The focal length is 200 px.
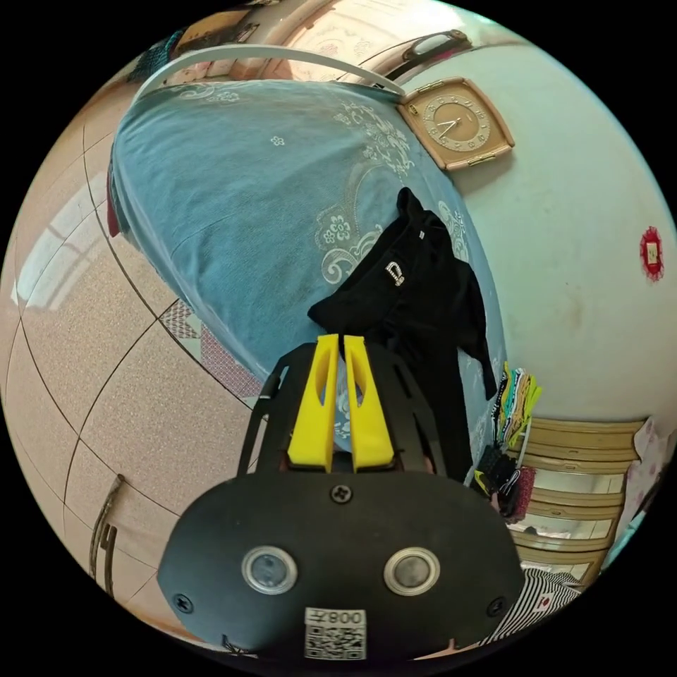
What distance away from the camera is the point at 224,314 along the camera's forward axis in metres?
0.25

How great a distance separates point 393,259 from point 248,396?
0.90 m

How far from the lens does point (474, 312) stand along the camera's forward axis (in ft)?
2.25

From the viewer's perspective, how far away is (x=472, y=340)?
0.70 m

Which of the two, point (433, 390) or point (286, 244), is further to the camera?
point (433, 390)

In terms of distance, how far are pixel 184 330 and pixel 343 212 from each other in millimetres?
839

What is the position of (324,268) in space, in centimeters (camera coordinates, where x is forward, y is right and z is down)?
(32.3, -2.7, -12.8)

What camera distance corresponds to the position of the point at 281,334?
11.09 inches

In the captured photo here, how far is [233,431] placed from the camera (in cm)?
87.7

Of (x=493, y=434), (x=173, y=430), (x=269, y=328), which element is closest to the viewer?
(x=269, y=328)

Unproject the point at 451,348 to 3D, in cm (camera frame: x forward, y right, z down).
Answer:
(60.1, 37.1, 1.7)

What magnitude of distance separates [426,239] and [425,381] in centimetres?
39.2

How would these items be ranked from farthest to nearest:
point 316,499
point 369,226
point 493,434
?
1. point 493,434
2. point 369,226
3. point 316,499

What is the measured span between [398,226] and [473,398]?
0.85 m

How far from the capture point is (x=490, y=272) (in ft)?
3.44

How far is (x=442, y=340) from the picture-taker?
0.55m

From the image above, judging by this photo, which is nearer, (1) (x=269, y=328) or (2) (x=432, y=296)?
(1) (x=269, y=328)

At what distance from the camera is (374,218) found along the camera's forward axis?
40.5cm

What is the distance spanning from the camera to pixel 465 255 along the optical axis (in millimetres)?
774

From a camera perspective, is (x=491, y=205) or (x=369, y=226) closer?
(x=369, y=226)

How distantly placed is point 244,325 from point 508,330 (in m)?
1.81

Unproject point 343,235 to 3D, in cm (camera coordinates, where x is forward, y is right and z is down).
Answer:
(34.8, 0.5, -20.7)

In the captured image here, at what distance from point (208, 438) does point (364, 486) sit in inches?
42.88
